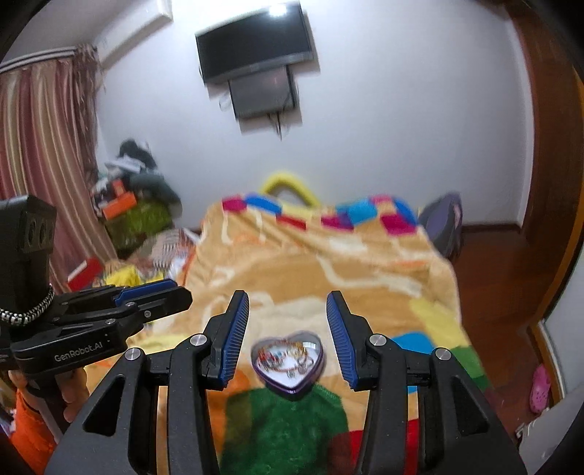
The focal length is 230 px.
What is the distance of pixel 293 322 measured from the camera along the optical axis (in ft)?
1.212

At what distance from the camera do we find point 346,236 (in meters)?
0.719

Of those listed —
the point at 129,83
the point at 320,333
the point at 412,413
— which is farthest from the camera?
the point at 129,83

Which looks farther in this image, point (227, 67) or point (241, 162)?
point (241, 162)

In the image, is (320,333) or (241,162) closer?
(320,333)

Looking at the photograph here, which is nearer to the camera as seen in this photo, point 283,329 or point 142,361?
point 142,361

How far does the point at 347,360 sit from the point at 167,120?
188.3 cm

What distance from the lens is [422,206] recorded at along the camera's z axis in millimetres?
1370

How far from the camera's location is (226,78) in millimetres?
1119

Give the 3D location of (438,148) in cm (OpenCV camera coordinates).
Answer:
(101.2, -61.4, 113.8)

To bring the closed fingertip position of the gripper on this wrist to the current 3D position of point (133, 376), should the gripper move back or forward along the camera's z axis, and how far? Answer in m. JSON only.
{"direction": "back", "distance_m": 0.074}

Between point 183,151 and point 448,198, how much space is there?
1.880 metres

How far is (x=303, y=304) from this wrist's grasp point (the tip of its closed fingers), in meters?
0.276

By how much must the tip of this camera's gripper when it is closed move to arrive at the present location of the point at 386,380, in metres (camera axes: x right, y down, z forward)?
(0.032, 0.008, -0.072)

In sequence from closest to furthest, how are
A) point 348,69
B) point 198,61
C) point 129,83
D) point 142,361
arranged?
point 142,361 < point 348,69 < point 198,61 < point 129,83

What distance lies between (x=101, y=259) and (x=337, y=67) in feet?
7.332

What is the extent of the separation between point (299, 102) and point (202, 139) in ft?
2.423

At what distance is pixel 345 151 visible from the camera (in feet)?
4.308

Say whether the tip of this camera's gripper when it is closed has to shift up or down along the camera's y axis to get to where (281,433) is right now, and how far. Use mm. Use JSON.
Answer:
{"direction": "down", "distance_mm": 189}

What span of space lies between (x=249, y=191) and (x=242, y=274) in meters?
1.191

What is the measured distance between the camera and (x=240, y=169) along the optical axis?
151.1 centimetres

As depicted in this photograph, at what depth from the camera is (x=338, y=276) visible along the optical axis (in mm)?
432

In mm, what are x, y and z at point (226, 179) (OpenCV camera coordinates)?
(-423, -453, 1574)

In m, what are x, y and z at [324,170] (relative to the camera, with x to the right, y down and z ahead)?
(0.260, -0.463, 1.407)

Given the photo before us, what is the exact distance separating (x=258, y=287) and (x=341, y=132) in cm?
118.6

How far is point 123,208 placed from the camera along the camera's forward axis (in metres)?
1.322

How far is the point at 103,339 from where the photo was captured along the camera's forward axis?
0.078 m
